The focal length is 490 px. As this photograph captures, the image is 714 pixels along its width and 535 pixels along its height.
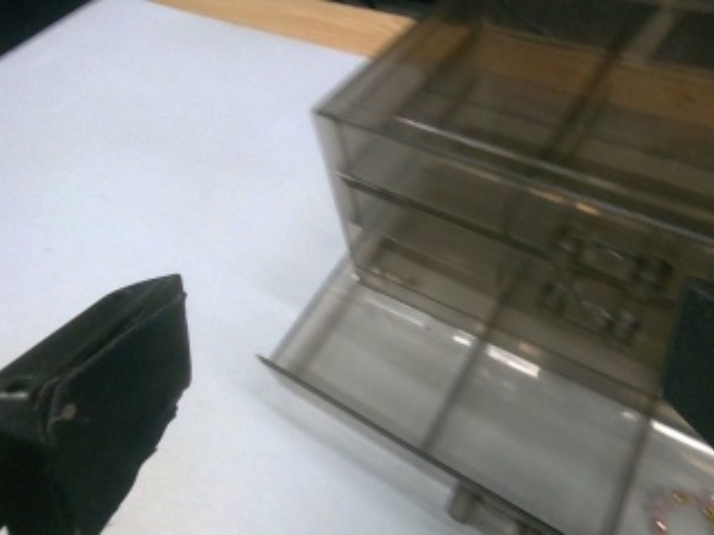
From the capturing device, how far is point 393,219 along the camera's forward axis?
0.211 m

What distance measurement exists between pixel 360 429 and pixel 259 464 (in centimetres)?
4.7

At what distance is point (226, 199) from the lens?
1.045 ft

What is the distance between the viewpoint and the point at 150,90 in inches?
16.28

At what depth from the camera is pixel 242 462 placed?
21.7 cm

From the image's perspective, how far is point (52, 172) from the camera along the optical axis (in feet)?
1.201

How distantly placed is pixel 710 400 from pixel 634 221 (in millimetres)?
75

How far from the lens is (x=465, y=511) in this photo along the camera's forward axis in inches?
6.94

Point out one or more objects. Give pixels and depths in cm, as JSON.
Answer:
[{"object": "small knob", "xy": [465, 504], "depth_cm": 17.7}, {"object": "drawer", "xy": [460, 391], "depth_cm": 21.8}]

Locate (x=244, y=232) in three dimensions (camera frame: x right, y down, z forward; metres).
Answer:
(-0.069, -0.021, 0.299)

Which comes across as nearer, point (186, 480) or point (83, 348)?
point (83, 348)

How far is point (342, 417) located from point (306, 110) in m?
0.235

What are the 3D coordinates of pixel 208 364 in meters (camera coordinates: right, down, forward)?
(-0.075, 0.049, 0.249)

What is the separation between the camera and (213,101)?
0.388 m

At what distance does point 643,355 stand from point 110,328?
0.578 feet

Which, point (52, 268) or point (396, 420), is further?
point (52, 268)

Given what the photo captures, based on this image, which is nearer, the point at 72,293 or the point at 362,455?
the point at 362,455

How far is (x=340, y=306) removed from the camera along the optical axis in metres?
0.254
